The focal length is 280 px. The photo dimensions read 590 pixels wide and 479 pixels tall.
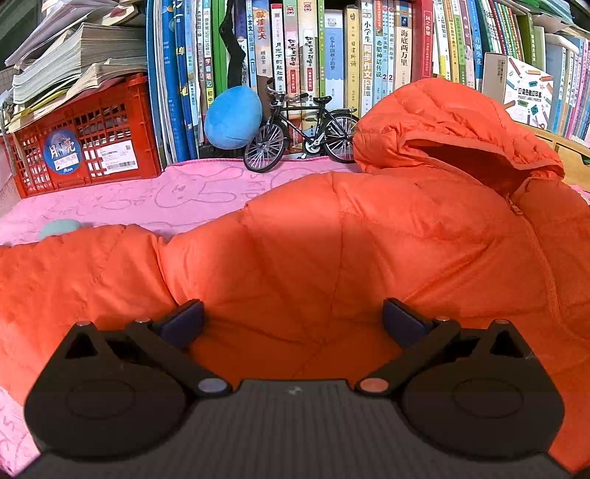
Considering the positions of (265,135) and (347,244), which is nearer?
(347,244)

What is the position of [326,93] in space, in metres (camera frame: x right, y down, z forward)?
(0.041, -0.189, 0.323)

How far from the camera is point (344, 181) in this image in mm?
153

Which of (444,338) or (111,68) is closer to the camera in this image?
(444,338)

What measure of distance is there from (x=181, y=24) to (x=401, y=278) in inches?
13.09

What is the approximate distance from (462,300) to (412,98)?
0.691ft

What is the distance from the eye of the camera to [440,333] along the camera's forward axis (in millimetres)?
78

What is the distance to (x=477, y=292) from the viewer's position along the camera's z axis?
118mm

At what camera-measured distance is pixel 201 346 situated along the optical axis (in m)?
0.116

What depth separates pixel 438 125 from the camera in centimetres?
20.3

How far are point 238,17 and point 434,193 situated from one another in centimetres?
29.0

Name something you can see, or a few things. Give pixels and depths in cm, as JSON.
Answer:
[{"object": "blue plush ball", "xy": [232, 118], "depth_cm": 26.8}, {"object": "red crate", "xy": [84, 147], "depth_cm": 29.1}, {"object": "model bicycle", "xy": [301, 129], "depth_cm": 32.4}, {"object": "orange hooded puffer jacket", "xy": [368, 240], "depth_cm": 13.8}, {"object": "pink cloth", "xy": [147, 199], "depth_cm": 26.8}]

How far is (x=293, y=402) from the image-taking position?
52mm

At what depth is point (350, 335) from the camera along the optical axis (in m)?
0.122

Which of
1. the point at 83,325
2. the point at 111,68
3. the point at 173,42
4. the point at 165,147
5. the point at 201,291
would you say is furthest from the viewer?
the point at 165,147

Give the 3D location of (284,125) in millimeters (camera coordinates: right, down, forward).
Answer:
(-12, -131, 304)

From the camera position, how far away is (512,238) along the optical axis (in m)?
0.138
